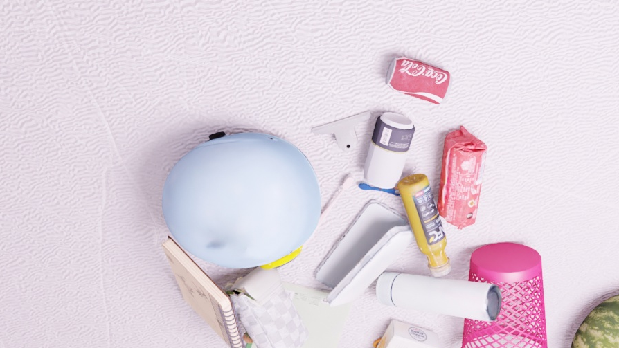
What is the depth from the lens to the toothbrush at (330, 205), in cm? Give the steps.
Opposite edges: (354, 176), (310, 236)
Real span parallel to the image plane ~ 13.3 cm
Span in the image = sqrt((354 - 310)**2 + (236 - 176)**2) = 74 px
Focal length ~ 640 px
Depth = focal length * real span / span in the image = 640 * 13.3 / 74 = 115.0 cm
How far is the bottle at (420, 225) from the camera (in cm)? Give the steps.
Opposite edges: (408, 175), (446, 274)
Real span parallel to the image plane ~ 18.5 cm
Span in the image = sqrt((446 - 408)**2 + (274 - 175)**2) = 106 px
Depth = focal length * real span / span in the image = 640 * 18.5 / 106 = 111.7 cm
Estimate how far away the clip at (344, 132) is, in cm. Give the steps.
Opposite edges: (311, 131), (370, 113)
Real span parallel to the image plane ~ 10.3 cm
Span in the image = sqrt((370 - 311)**2 + (131 - 113)**2) = 62 px
Depth = focal length * real span / span in the image = 640 * 10.3 / 62 = 106.3 cm
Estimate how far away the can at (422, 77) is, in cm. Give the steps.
Opposite edges: (388, 69), (447, 89)
Real span parallel to the image plane ~ 9.9 cm
Span in the image = sqrt((447 - 388)**2 + (89 - 69)**2) = 62 px
Depth = focal length * real span / span in the image = 640 * 9.9 / 62 = 102.2 cm
